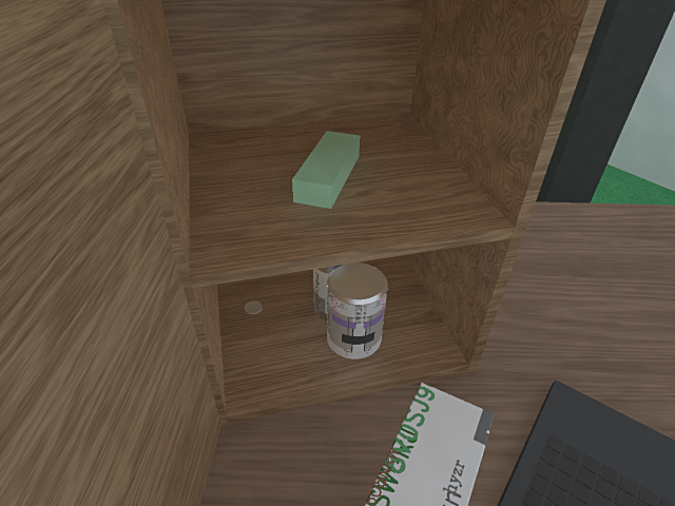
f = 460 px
1. depth from camera for the block at [326, 170]
(in centimeters)
47.4 centimetres
2. Determine whether the spot at [600, 182] or the spot at [613, 339] is closer to the camera.
the spot at [613, 339]
3. Find the difference in distance from the camera, the spot at [564, 326] versus the spot at [6, 412]. (in centimeters)
47.2 centimetres
4. Relative to the camera, is the spot at [430, 281] farther off than the can at [355, 310]? Yes or no?
yes
5. How much distance lies between the can at [355, 310] and the block at [326, 170], point to point, in centimeters?
16.7 centimetres
6. What's the camera depth reading for the spot at [105, 109], in centimeters?
25.8 centimetres
